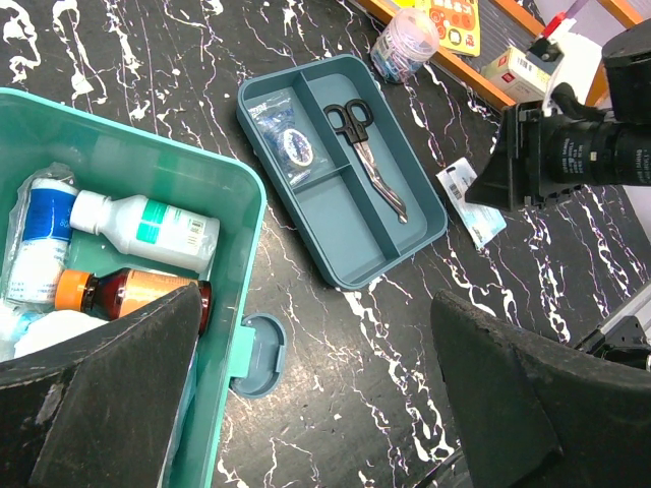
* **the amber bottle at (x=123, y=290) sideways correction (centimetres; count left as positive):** +13
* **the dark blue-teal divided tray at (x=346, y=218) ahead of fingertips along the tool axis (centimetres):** 20
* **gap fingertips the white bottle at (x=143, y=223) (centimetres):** 18
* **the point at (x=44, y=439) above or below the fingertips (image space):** below
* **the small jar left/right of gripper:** right
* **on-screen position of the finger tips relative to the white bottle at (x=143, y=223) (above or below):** below
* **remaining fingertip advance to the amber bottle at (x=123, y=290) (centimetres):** 7
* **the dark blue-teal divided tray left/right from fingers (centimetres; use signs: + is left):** -3
